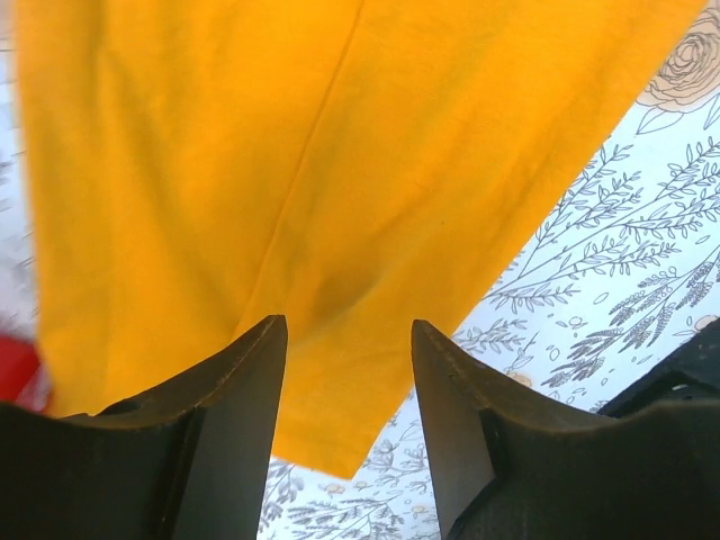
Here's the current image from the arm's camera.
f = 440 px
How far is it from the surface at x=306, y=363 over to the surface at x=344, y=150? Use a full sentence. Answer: The surface at x=306, y=363 and the surface at x=344, y=150 are 109 millimeters apart.
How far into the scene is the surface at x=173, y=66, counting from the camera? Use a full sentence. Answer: The z-distance from the camera to the surface at x=173, y=66 is 145 millimeters.
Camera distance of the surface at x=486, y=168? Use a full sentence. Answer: The surface at x=486, y=168 appears at a camera distance of 166 millimeters.
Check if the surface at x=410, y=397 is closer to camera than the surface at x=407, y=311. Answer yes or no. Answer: no
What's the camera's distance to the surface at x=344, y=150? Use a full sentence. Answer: The camera sees the surface at x=344, y=150 at a depth of 162 millimeters.
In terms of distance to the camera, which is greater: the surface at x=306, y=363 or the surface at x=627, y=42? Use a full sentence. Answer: Between the surface at x=306, y=363 and the surface at x=627, y=42, the greater distance from the camera belongs to the surface at x=306, y=363.
